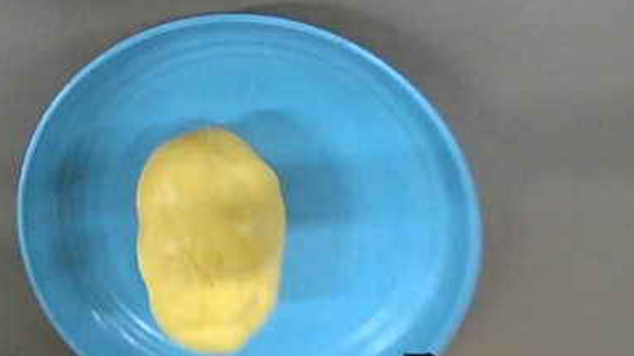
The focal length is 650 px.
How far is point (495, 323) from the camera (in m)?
0.310
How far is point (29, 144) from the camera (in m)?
0.306
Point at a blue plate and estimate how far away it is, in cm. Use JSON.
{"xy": [382, 246], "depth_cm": 29.5}
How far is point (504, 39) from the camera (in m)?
0.269
